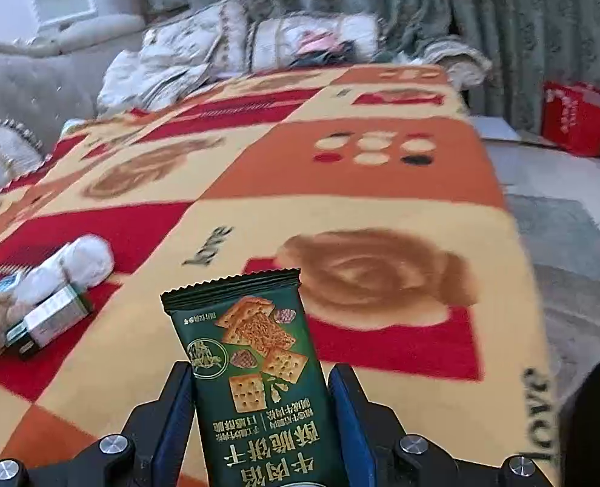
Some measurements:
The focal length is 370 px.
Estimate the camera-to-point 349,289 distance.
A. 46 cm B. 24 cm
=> B. 24 cm
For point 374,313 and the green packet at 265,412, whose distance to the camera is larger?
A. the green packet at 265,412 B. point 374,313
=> B. point 374,313
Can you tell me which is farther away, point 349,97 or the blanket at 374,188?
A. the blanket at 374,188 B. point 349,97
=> B. point 349,97
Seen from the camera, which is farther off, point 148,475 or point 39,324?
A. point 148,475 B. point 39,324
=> B. point 39,324
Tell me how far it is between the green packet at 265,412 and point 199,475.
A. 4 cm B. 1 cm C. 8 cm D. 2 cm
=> C. 8 cm
